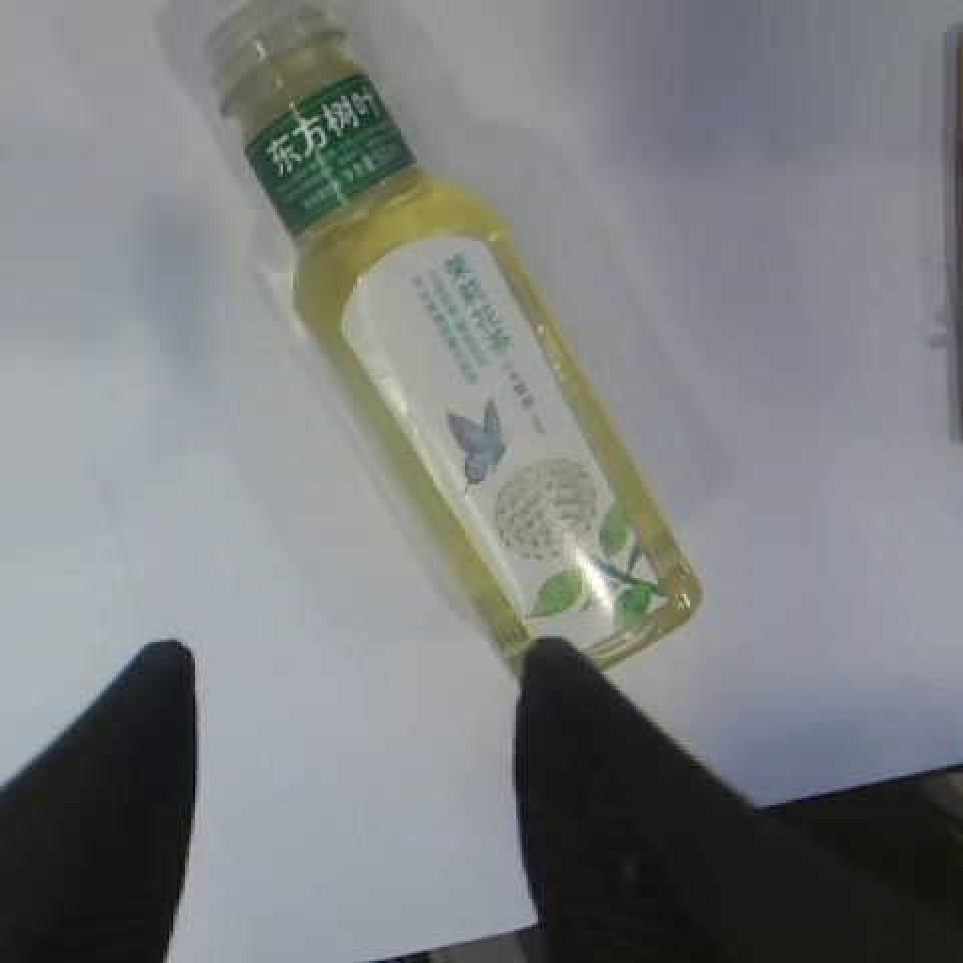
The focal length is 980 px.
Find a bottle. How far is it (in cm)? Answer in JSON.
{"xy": [468, 384], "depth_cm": 25.6}
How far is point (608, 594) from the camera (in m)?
0.26
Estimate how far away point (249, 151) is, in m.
0.27
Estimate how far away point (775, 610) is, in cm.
33.1
